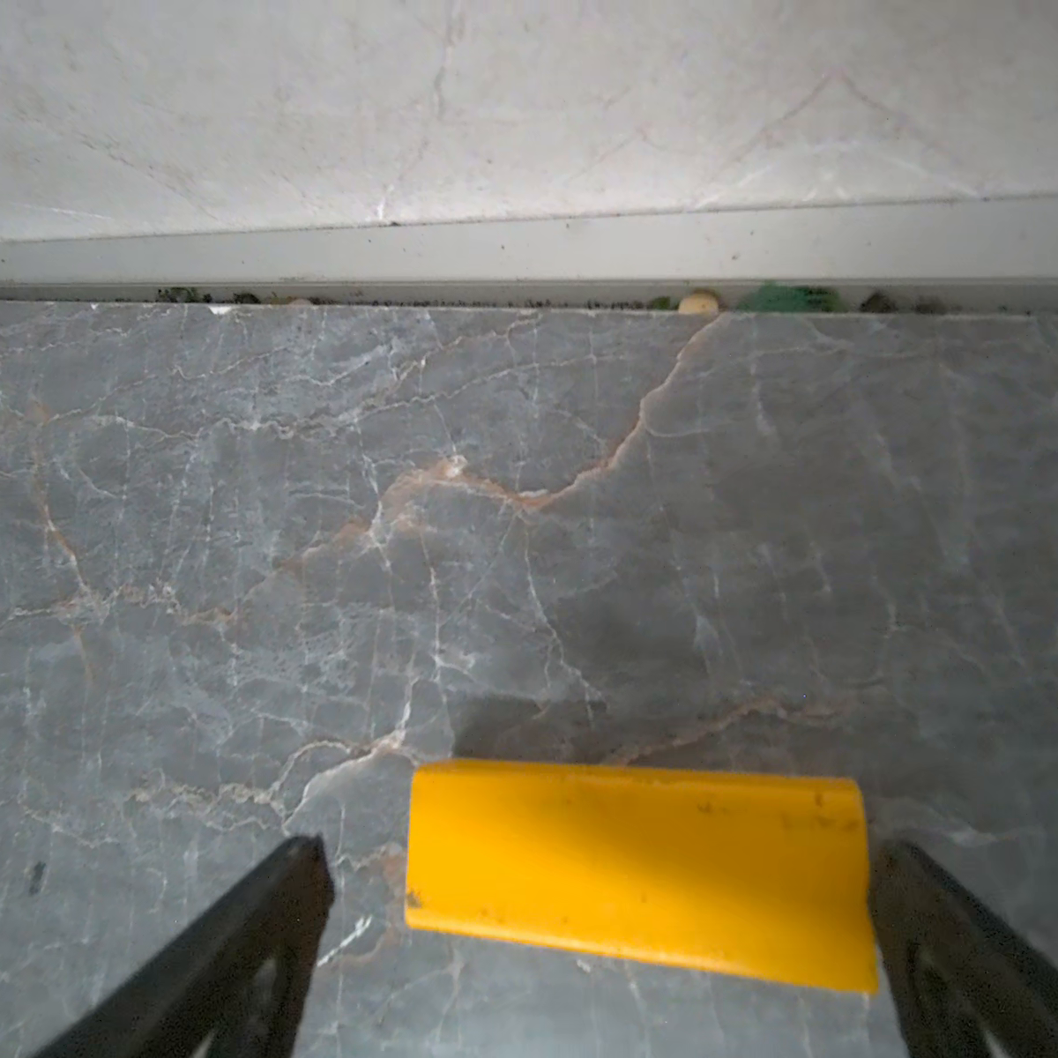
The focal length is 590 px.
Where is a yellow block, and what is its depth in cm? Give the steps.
Location: (676, 868)
Edge pixels: (408, 861), (867, 886)
Span in the image = sqrt((867 - 408)^2 + (886 - 861)^2) = 460 px
Actual span: about 8.8 cm
Distance = focal length * actual span / span in the image = 590 * 8.8 / 460 = 11.3 cm
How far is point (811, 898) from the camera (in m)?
0.100
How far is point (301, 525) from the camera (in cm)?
16.8
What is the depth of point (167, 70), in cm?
15.8
